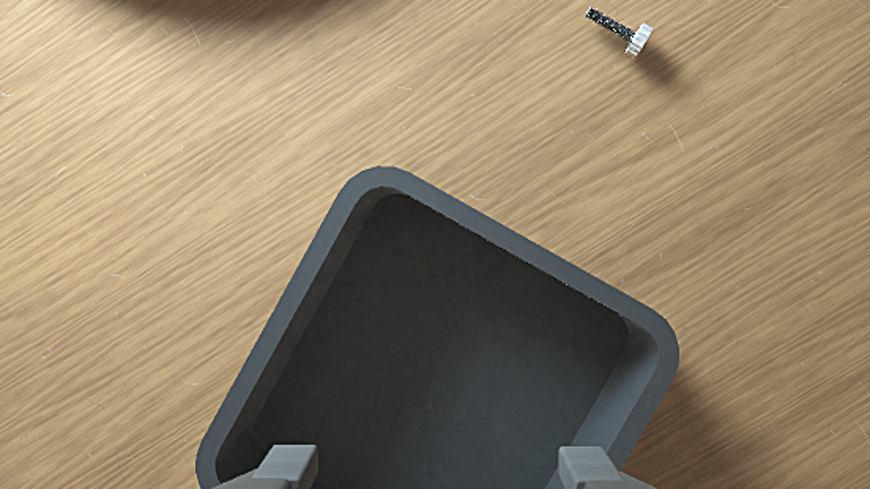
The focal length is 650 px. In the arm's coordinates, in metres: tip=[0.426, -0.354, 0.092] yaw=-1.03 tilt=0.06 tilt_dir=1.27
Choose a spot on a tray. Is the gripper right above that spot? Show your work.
Tray: at (438, 358)
Going straight down, the gripper lands at: (453, 346)
Gap right in the image ≈ -0.006 m
Gap up in the image ≈ -0.006 m
Image right, in the arm's axes = (cos(yaw), sin(yaw)) = (cos(-1.03), sin(-1.03)) = (0.515, -0.857)
Image up, in the arm's axes = (-sin(yaw), cos(yaw)) = (0.857, 0.515)
Move = gap right * image right + gap up * image up = -0.006 * (0.515, -0.857) + (-0.006) * (0.857, 0.515) = (-0.008, 0.002) m
Goal = tip + move = (0.426, -0.354) + (-0.008, 0.002) = (0.418, -0.352) m
Length of the move = sqrt((-0.008)^2 + 0.002^2) = 0.008 m
Lined up (within 0.02 m)? 0.008 < 0.02, so yes
